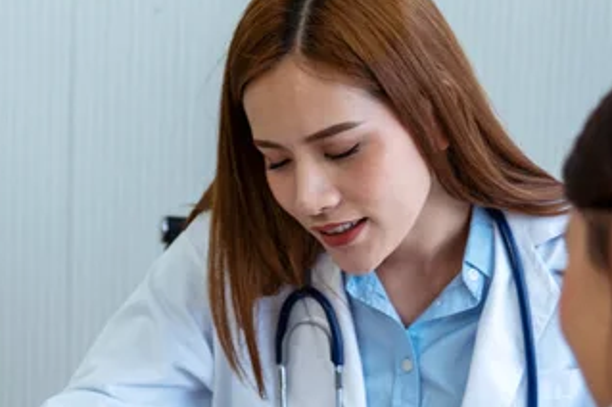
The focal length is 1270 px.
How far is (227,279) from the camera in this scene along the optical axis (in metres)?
1.53

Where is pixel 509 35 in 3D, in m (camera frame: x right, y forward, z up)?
(0.39, 2.44, 0.32)

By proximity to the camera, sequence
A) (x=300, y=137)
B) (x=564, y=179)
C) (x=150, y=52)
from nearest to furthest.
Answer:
(x=564, y=179) < (x=300, y=137) < (x=150, y=52)

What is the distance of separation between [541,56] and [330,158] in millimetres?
1135

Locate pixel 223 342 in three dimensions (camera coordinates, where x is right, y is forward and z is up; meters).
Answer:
(-0.10, 1.52, -0.17)

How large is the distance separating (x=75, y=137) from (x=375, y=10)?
1.01m

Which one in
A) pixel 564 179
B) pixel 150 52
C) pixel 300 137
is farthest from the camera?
pixel 150 52

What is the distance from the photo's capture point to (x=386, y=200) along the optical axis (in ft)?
4.72

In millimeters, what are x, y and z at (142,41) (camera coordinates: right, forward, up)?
(-294, 2299, 292)

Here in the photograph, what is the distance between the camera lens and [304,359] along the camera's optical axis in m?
1.53

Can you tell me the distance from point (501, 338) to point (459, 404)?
0.31 ft

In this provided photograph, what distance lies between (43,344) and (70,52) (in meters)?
0.54

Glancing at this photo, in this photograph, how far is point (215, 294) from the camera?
4.97 ft

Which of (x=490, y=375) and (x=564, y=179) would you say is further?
(x=490, y=375)

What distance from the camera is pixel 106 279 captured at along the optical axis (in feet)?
7.69

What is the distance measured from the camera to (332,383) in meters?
1.51

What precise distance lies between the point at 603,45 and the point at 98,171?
0.99 meters

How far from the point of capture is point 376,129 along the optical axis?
55.9 inches

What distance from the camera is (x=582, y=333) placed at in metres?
0.81

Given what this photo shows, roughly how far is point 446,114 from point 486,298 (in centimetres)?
23

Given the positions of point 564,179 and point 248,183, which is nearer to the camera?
point 564,179

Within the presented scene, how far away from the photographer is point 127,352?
1532mm

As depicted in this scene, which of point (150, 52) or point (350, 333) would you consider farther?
point (150, 52)
